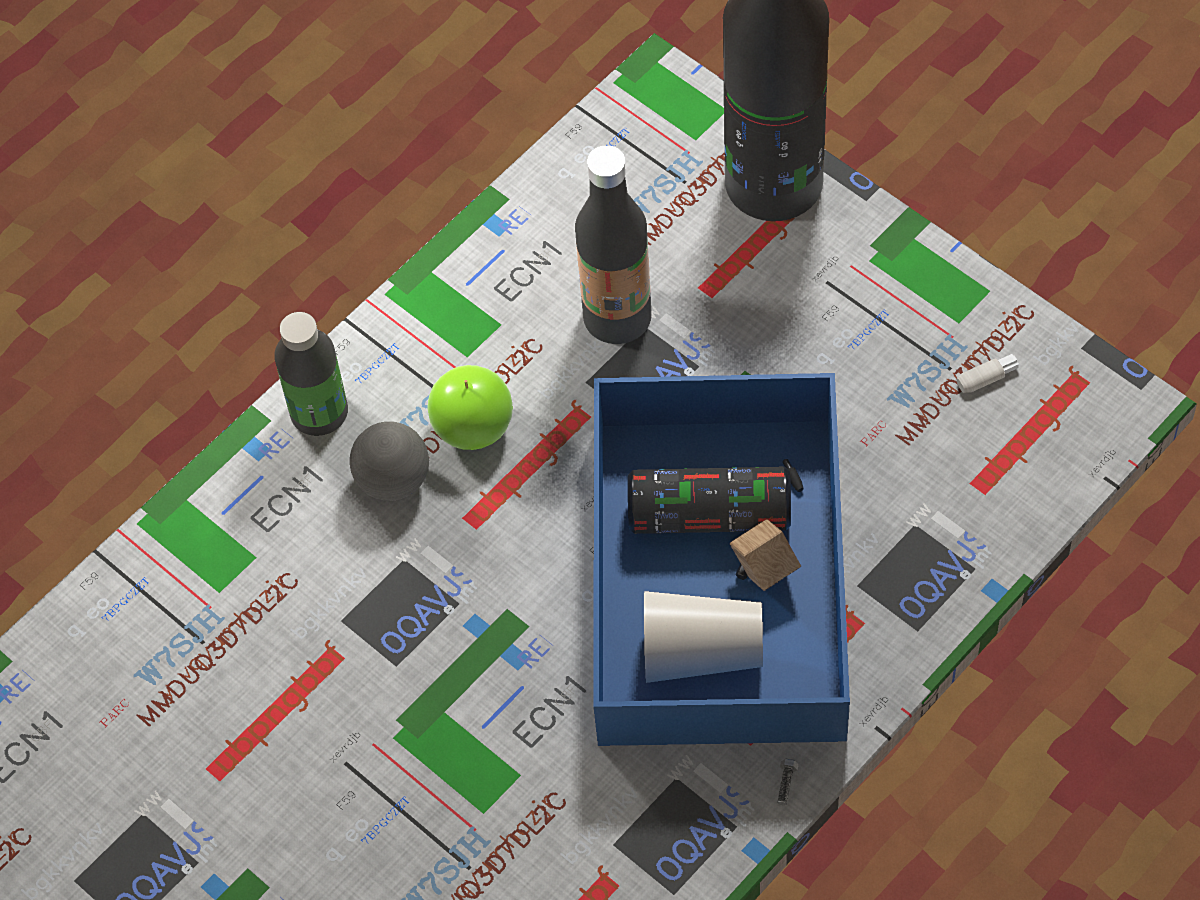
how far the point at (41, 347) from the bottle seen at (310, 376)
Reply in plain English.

approx 1.34 m

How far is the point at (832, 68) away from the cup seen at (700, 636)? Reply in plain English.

My estimate is 1.67 m.

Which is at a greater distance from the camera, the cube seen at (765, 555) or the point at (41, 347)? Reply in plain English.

The farther one is the point at (41, 347).

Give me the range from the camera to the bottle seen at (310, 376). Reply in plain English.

About 2.42 m from the camera.

